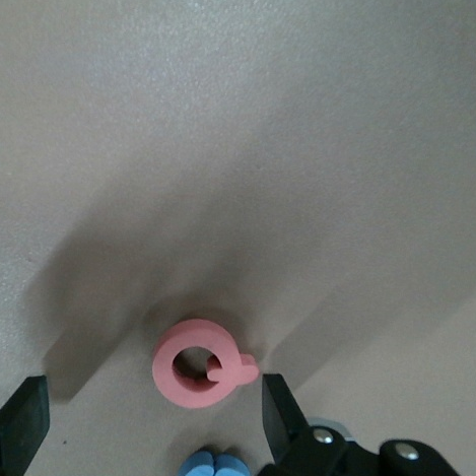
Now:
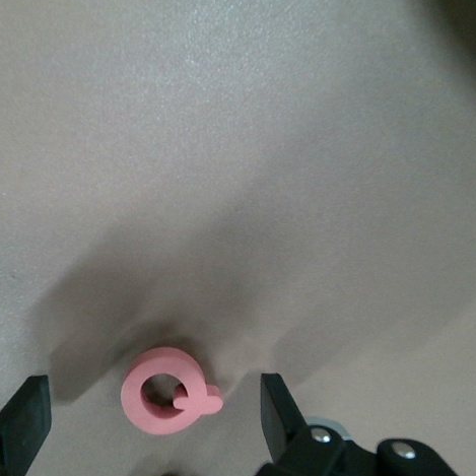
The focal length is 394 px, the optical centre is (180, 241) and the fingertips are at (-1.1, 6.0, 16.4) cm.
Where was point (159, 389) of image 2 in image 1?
[191, 361]
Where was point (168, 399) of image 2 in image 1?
[202, 371]
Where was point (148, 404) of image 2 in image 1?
[181, 378]
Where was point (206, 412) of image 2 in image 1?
[242, 382]
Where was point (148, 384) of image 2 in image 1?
[180, 358]
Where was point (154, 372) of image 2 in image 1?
[185, 347]
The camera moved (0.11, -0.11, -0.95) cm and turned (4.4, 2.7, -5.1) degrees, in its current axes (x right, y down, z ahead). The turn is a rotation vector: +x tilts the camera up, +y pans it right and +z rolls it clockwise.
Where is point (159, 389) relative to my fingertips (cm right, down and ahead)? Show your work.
Match in image 1: (191, 361)
Lens distortion: small
With the camera's turn undone = (191, 361) rotated by (-4.4, -2.7, 5.1) degrees = (160, 395)
Shift in y = 395 - 389 = 6 px, too small to triangulate
Depth: about 15.7 cm
Right of the camera = (x - centre x) * depth / focal length = (159 - 180) * 15.7 / 394 = -0.8 cm
Down from the camera = (y - centre y) * depth / focal length = (389 - 241) * 15.7 / 394 = 5.9 cm
From the fingertips = (right, down, depth) - fingertips = (-0.8, 5.9, 15.7) - (-1.1, 6.0, 16.4) = (0.3, -0.1, -0.7) cm
Would the fingertips close on that exact spot? yes
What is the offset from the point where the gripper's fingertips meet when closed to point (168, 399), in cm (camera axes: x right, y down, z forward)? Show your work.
Match in image 1: (202, 371)
Lens distortion: small
With the camera's turn undone = (202, 371) rotated by (-4.4, -2.7, 5.1) degrees = (170, 406)
Shift in y = 406 - 399 = 7 px, too small to triangulate
Depth: about 15.8 cm
Right of the camera = (x - centre x) * depth / focal length = (168 - 180) * 15.8 / 394 = -0.5 cm
Down from the camera = (y - centre y) * depth / focal length = (399 - 241) * 15.8 / 394 = 6.3 cm
From the fingertips = (right, down, depth) - fingertips = (-0.5, 6.3, 15.8) - (-1.1, 6.0, 16.4) = (0.6, 0.3, -0.6) cm
Would the fingertips close on that exact spot? yes
